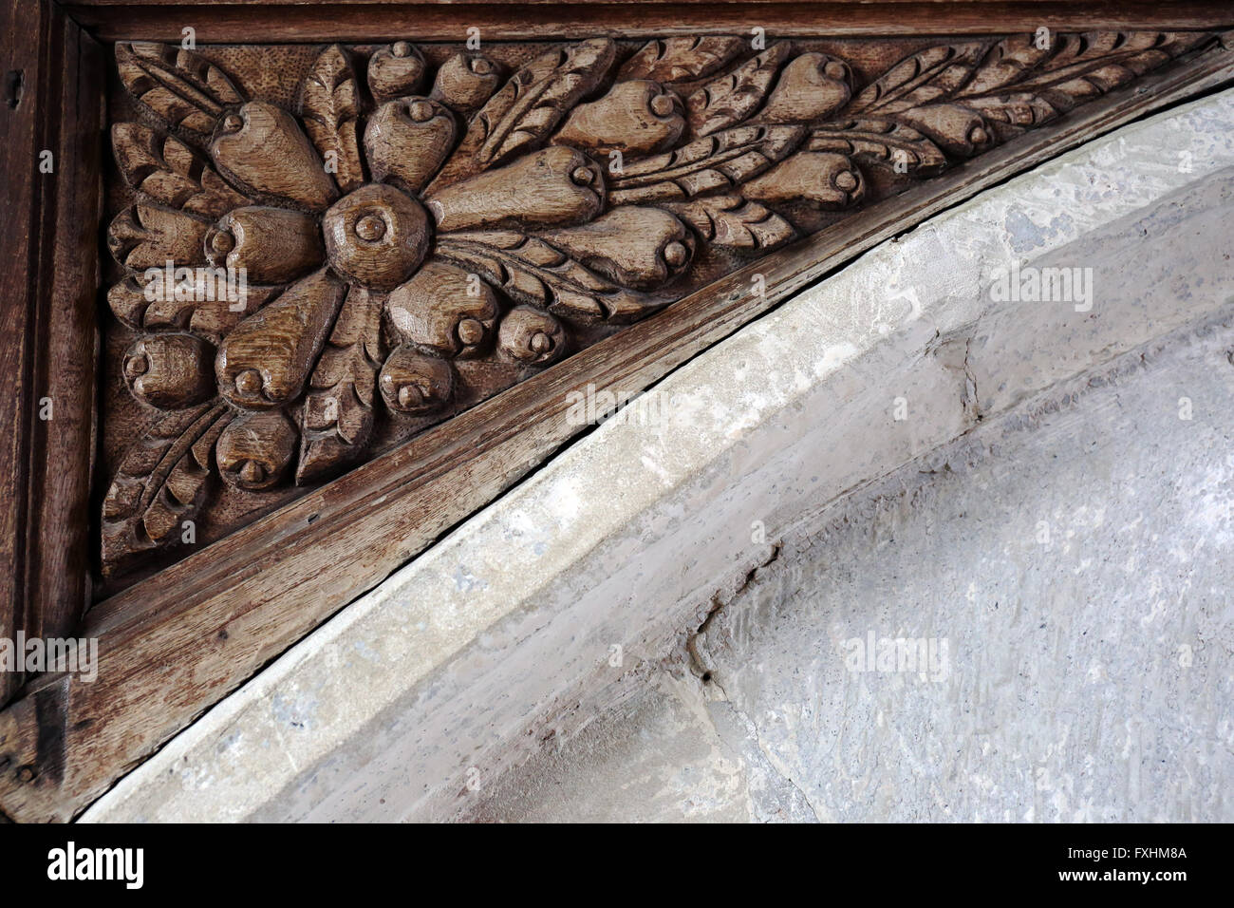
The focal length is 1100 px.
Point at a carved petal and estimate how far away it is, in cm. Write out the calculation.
Pixel: (546, 277)
Opposite edges: (442, 239), (649, 312)
Apparent span = √((649 - 442)² + (312 - 239)²) = 219 px
Actual span ≈ 9.4 cm
Distance = focal length · actual span / apparent span = 1100 · 9.4 / 219 = 47.2 cm
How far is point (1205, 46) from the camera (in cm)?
50.6
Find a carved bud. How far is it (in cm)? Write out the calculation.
Pixel: (525, 193)
Opposite edges: (431, 210), (603, 179)
Apparent span = √((603 - 431)² + (210 - 179)²) = 175 px
Actual span ≈ 7.5 cm
Distance = focal length · actual span / apparent span = 1100 · 7.5 / 175 = 47.1 cm
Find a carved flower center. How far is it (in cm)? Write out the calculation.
Pixel: (377, 236)
Opposite edges: (322, 230), (427, 242)
Apparent span = √((427 - 322)² + (242 - 230)²) = 106 px
Actual span ≈ 4.5 cm
Distance = focal length · actual span / apparent span = 1100 · 4.5 / 106 = 46.7 cm
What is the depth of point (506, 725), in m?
0.46
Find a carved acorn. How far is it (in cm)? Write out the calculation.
Pixel: (810, 180)
Opposite edges: (743, 187), (864, 179)
Apparent span = √((864 - 743)² + (187 - 179)²) = 121 px
Actual span ≈ 5.3 cm
Distance = focal length · actual span / apparent span = 1100 · 5.3 / 121 = 48.2 cm
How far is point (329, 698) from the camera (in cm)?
43.2
